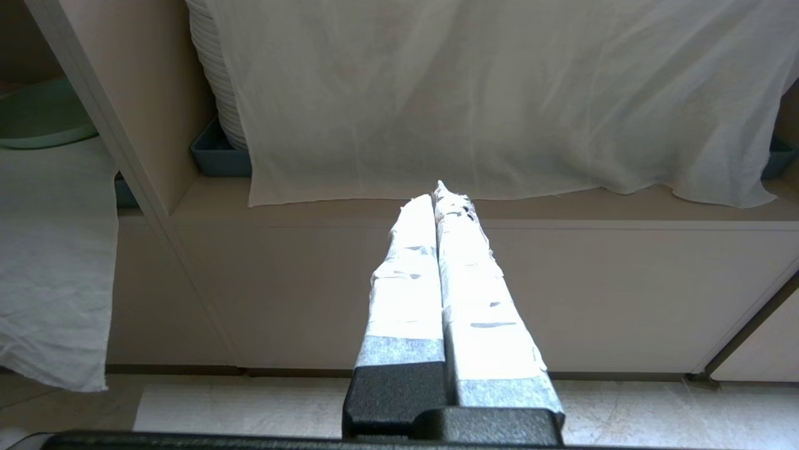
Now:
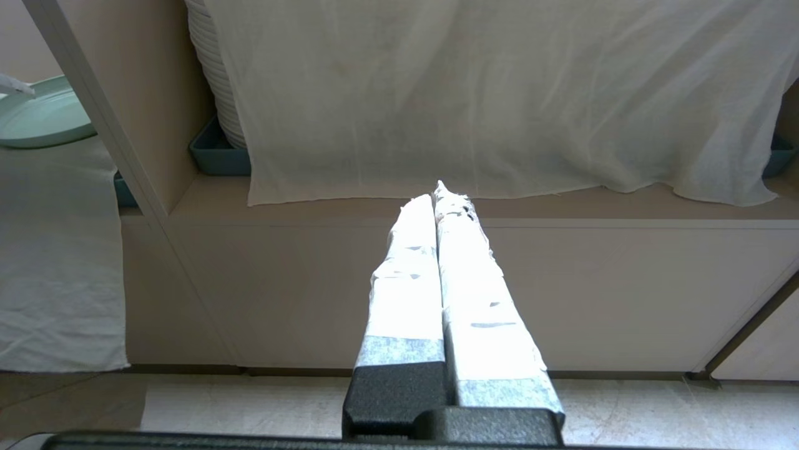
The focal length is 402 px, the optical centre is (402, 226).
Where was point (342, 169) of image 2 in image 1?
[342, 170]
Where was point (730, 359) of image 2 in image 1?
[729, 361]
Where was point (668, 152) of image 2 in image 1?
[668, 153]
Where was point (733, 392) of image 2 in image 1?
[732, 393]
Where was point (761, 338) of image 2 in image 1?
[760, 339]
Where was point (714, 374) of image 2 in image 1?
[713, 375]
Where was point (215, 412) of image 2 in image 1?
[215, 413]
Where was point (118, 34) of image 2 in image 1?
[120, 35]
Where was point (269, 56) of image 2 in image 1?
[271, 57]
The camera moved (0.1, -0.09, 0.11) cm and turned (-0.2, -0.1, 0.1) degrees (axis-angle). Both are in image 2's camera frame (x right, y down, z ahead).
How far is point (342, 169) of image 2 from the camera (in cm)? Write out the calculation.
Match in image 1: (342, 170)
Lens distortion: small
Without the rotation = (342, 170) rotated by (0.2, 0.1, -0.1) degrees = (343, 169)
Parallax in x = 343 - 342 = 1 px, too small to triangulate
Estimated depth ≈ 49.4 cm
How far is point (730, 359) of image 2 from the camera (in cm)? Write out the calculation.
Match in image 1: (729, 361)
Lens distortion: small
Without the rotation = (729, 361) rotated by (0.2, 0.1, -0.1) degrees = (730, 359)
Parallax in x = 730 - 730 = 0 px, too small to triangulate
Estimated depth ≈ 64.5 cm
